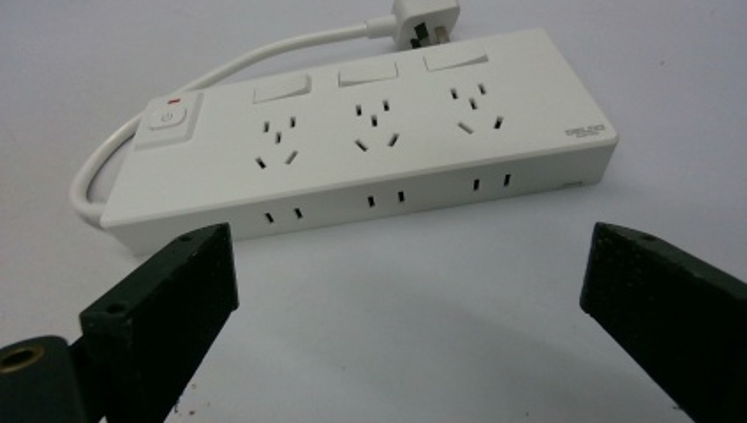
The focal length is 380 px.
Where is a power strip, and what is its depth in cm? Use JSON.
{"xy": [465, 122], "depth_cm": 16.1}
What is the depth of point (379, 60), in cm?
19.7
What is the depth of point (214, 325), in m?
0.08
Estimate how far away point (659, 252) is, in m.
0.07
